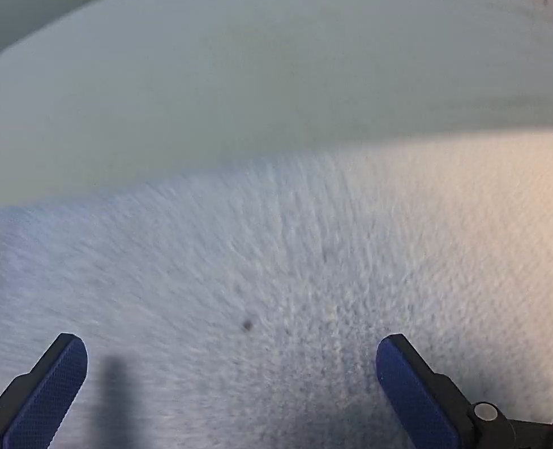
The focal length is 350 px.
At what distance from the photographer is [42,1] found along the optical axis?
0.95m

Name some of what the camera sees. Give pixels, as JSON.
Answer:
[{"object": "pale blue bed", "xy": [226, 58]}, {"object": "white knitted garment", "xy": [339, 284]}]

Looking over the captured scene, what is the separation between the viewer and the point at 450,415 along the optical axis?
0.07 meters

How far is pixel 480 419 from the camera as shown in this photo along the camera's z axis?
0.06 m

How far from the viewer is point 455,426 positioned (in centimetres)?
6.4

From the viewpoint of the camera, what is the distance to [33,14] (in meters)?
0.98

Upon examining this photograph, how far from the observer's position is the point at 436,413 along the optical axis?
2.82 inches
